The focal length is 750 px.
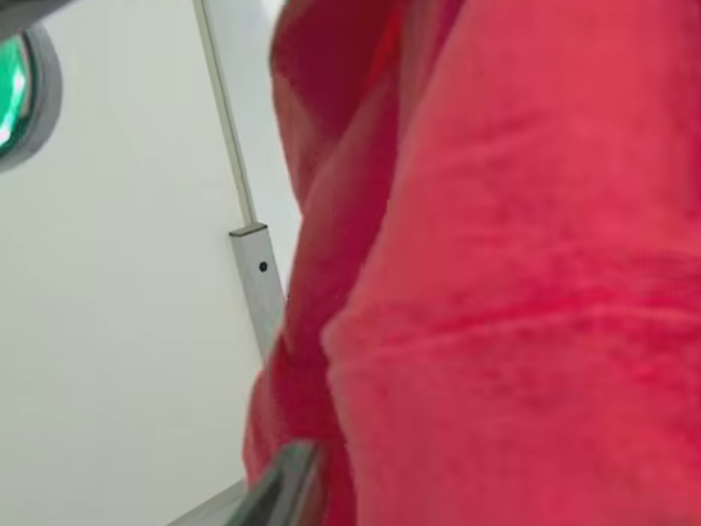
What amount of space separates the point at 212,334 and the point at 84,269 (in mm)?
155

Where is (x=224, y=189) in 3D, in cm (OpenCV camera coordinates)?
(-13.6, -7.5, 88.3)

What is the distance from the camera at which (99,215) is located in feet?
2.576

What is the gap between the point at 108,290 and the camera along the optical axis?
78.9 centimetres

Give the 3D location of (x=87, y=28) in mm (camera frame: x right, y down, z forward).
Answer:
(-237, -208, 782)

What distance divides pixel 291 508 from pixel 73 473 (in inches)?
29.23

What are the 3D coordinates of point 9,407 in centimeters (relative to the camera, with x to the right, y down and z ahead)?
(-31.1, 13.6, 72.3)

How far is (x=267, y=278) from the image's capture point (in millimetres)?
914

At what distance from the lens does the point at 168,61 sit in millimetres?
838

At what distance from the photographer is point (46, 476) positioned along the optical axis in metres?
0.744

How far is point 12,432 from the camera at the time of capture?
0.724m

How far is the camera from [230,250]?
0.888 metres

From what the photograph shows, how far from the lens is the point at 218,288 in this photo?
87.6 cm

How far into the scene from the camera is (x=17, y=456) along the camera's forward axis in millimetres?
725
